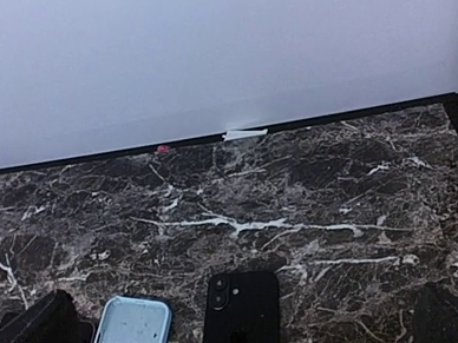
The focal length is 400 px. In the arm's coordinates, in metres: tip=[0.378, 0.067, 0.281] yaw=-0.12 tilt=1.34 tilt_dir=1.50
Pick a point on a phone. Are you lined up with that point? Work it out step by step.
Phone: at (240, 342)
Where the gripper would land, going straight down: below the picture
Error right in the picture ≈ -0.066 m
Error up in the picture ≈ 0.085 m
Picture right, in the arm's axes = (cos(yaw), sin(yaw)) = (cos(-0.12), sin(-0.12)) = (0.993, -0.120)
Picture up, in the arm's axes = (-sin(yaw), cos(yaw)) = (0.120, 0.993)
Move = error right * picture right + error up * picture up = -0.066 * (0.993, -0.120) + 0.085 * (0.120, 0.993) = (-0.055, 0.092) m
Goal = tip + move = (0.378, 0.067) + (-0.055, 0.092) = (0.323, 0.159) m
Distance to move = sqrt((-0.055)^2 + 0.092^2) = 0.107 m
Lined up (within 0.02 m)? 0.107 >= 0.02, so no
